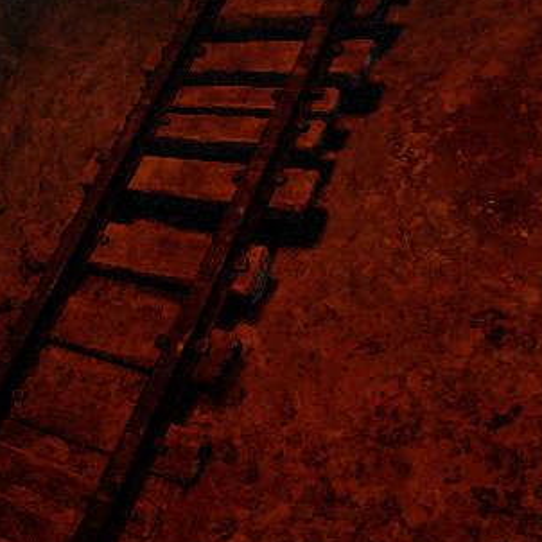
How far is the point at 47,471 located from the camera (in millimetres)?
2023

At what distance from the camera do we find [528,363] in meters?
2.19

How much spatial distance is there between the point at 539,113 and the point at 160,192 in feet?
5.35

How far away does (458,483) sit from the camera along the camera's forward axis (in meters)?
1.96

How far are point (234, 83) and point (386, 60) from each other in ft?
2.55

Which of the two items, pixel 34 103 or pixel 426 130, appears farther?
pixel 34 103

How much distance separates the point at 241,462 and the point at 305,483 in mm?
243

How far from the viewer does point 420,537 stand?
1858mm

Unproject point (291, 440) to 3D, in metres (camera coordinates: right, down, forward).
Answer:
(0.08, 0.63, 2.10)

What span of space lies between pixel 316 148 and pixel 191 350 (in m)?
1.09

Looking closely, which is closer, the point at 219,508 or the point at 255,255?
the point at 219,508

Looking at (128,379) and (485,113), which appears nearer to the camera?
(128,379)

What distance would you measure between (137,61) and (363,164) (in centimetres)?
171

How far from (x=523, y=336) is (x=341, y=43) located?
5.11 ft

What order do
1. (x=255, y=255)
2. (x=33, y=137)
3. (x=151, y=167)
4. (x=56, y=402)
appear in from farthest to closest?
(x=33, y=137) → (x=151, y=167) → (x=255, y=255) → (x=56, y=402)

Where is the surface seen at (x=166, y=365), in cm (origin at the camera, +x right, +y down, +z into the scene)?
(-39, 35, 211)

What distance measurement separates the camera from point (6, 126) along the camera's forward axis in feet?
11.8

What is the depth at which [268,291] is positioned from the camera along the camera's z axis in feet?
8.40

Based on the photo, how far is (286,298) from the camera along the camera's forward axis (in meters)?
2.54

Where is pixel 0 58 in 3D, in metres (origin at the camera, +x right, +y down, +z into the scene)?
(-1.81, -1.39, 3.90)

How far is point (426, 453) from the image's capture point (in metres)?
2.06

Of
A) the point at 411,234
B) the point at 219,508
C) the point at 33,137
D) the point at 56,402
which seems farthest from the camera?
the point at 33,137

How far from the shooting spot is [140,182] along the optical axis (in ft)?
9.26
